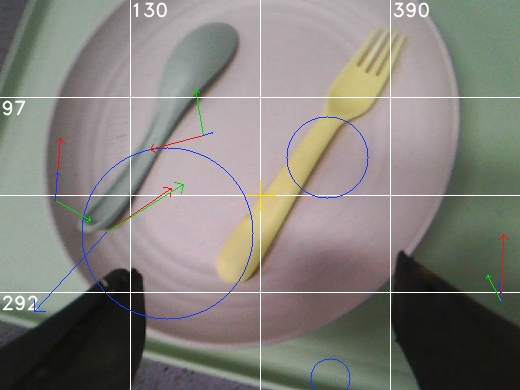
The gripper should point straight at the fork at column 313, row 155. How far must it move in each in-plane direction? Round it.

Right 1 inch and up 0 inches.

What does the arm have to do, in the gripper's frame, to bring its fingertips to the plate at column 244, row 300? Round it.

Left 0 inches, down 2 inches and forward 3 inches.

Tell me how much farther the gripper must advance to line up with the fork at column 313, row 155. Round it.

About 5 inches.

